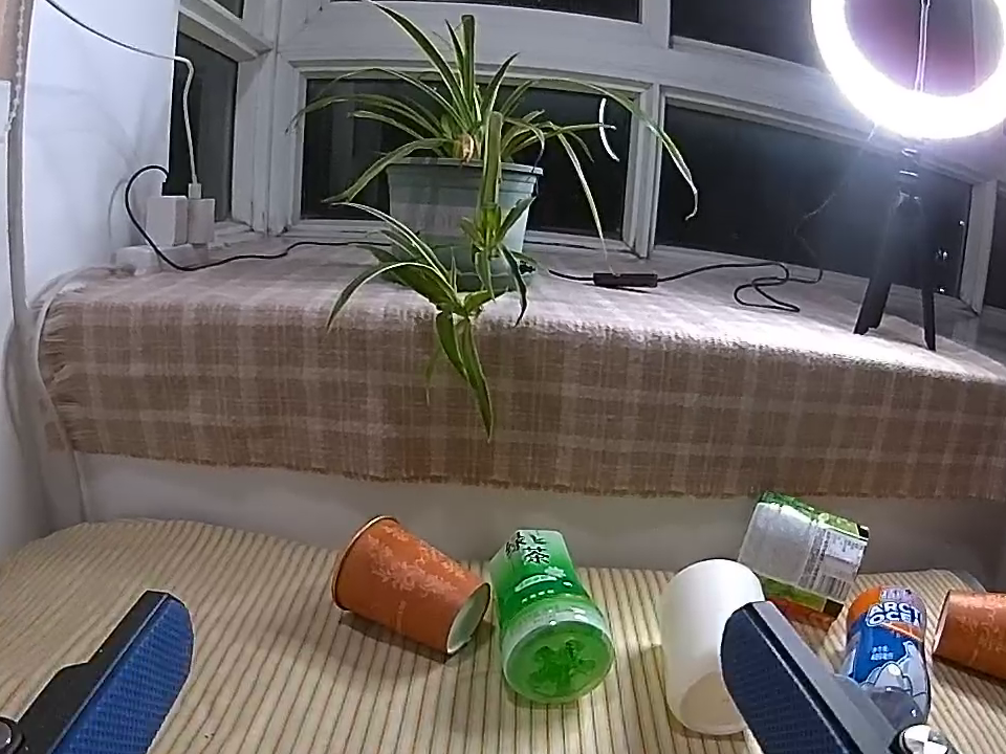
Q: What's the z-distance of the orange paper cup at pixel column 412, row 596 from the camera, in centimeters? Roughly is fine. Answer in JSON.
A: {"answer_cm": 39}
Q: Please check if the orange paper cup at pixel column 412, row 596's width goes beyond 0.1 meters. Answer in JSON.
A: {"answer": false}
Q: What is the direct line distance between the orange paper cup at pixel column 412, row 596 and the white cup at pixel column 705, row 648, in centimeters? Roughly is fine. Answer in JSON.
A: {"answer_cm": 18}
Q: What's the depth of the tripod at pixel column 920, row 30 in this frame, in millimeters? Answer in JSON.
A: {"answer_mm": 443}
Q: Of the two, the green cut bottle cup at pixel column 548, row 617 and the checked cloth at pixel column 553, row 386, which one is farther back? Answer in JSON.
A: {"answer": "checked cloth"}
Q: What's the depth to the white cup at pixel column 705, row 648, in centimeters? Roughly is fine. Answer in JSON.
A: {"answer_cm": 32}
